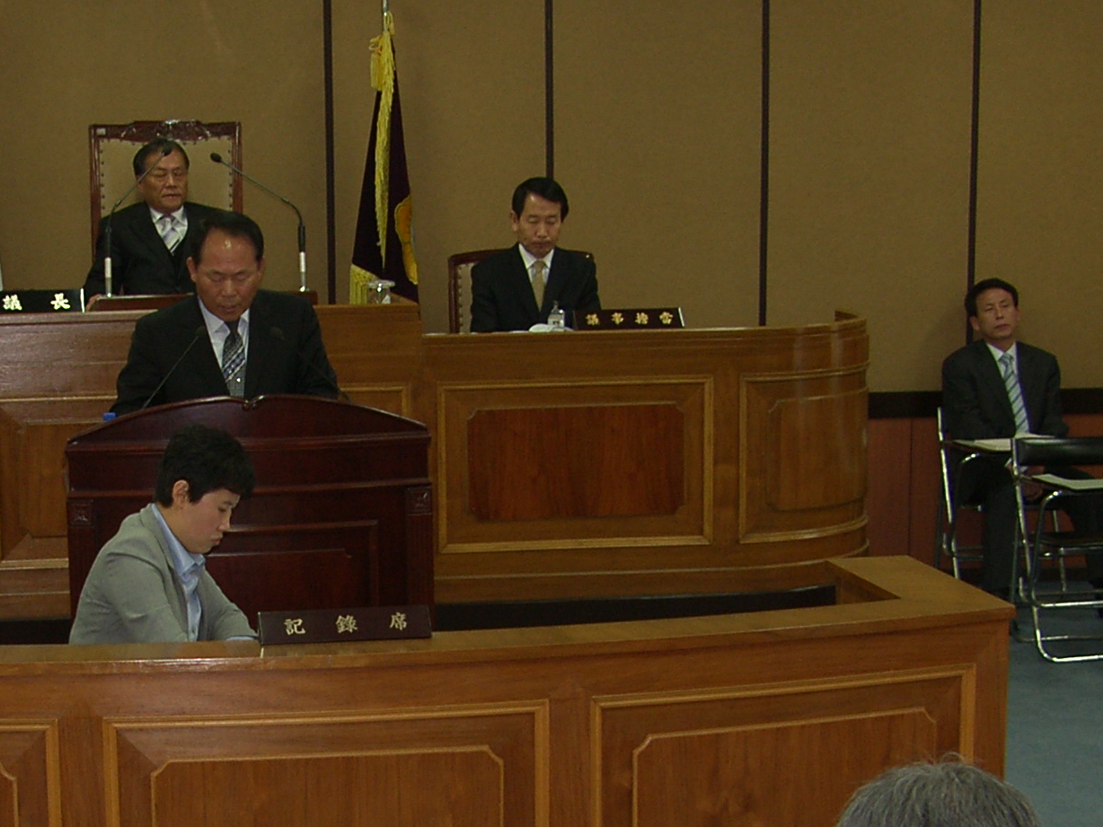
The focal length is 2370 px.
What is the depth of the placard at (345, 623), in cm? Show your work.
Edges: (257, 629), (433, 622)
True size ~ 39.2 cm
Size in the image = sqrt((433 - 257)**2 + (629 - 622)**2) = 176 px
Distance = focal length * true size / size in the image = 2370 * 39.2 / 176 = 527.9 cm
